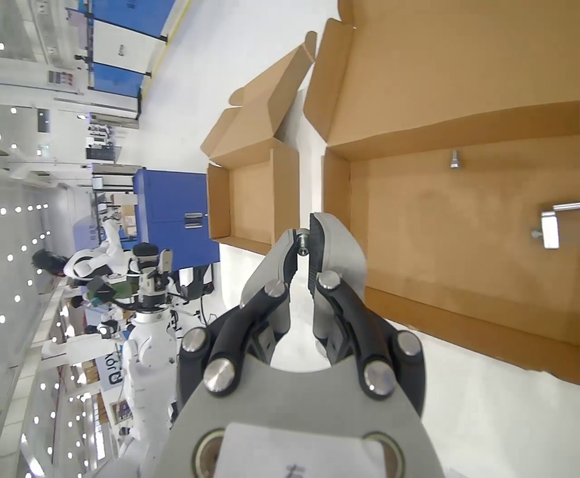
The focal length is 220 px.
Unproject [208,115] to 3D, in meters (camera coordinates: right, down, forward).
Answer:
(-1.000, -1.283, 2.393)

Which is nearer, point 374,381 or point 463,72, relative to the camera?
point 374,381

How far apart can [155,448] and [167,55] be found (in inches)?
198.27

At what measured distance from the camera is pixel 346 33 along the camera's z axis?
0.311m

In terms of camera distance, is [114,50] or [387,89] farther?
[114,50]

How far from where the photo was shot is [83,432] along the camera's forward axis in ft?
9.775

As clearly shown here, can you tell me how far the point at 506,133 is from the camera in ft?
0.670

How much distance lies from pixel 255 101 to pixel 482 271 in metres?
0.626

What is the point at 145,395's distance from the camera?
0.456 metres

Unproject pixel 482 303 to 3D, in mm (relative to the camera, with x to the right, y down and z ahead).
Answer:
(213, 86, 244)

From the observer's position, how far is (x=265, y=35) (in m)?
1.602

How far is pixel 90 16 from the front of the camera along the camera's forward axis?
8.821ft

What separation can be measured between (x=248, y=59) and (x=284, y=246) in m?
2.238

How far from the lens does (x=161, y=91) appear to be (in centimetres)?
381.5

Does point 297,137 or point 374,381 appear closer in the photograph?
point 374,381

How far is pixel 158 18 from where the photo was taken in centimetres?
302.8

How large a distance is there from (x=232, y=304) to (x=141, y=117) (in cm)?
621.6
